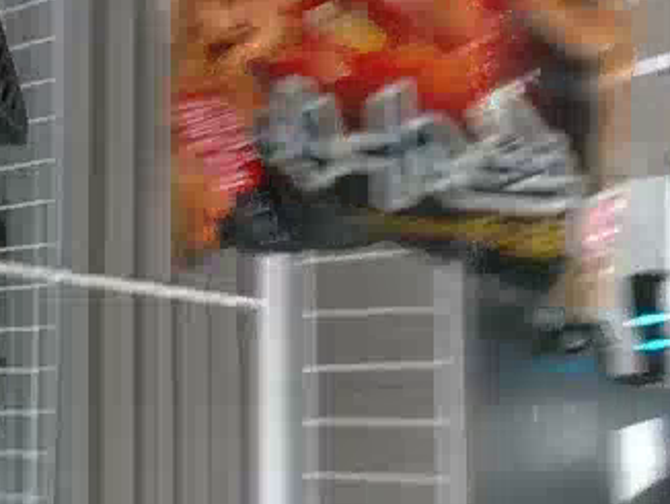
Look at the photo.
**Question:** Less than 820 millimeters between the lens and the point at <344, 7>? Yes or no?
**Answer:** yes

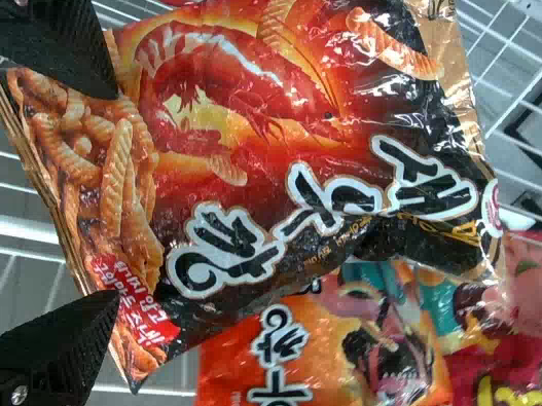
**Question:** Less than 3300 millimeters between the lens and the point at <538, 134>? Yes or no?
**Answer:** yes

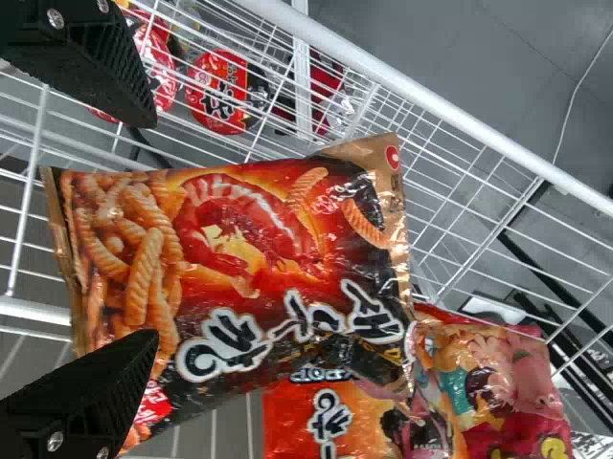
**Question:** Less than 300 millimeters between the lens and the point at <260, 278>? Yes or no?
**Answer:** yes

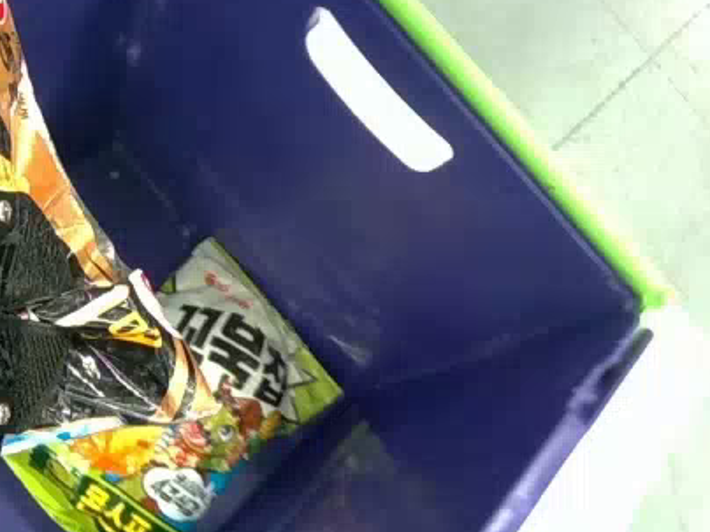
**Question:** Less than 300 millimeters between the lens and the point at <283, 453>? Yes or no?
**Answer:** no

